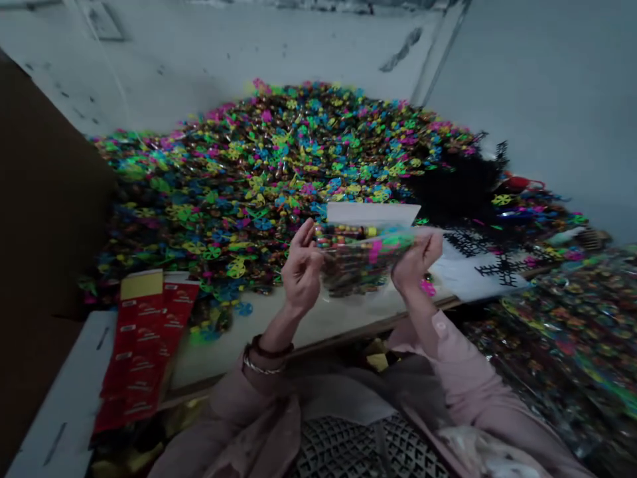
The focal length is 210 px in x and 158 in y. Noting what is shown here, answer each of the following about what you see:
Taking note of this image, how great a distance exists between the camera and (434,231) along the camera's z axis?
27.3cm

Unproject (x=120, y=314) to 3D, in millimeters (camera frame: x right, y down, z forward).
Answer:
(-431, 218, 491)

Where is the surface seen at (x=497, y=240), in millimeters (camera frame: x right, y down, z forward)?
(572, 8, 638)

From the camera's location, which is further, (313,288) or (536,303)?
(536,303)

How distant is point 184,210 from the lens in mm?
585

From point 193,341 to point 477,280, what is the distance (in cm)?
73.3

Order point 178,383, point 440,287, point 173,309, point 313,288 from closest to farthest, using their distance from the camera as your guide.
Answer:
point 313,288 < point 178,383 < point 173,309 < point 440,287

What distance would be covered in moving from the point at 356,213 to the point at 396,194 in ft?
1.880

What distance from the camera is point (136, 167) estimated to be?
76.1 centimetres

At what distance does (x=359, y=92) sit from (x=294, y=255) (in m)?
1.083

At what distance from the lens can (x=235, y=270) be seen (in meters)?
0.485

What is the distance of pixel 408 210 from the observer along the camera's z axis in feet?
0.816

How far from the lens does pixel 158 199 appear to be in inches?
26.11

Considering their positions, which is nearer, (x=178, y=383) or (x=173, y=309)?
(x=178, y=383)

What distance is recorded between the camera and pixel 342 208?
25.8 cm

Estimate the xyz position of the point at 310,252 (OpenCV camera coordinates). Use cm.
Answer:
(-0.9, 2.1, 25.7)

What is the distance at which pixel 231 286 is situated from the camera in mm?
548

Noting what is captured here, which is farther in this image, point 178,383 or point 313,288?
point 178,383

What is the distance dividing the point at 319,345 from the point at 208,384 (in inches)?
7.94

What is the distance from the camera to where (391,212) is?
0.255 metres

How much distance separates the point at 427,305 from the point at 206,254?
1.637 ft

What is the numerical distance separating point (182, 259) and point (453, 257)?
0.776 meters

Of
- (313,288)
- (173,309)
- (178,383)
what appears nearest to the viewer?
(313,288)
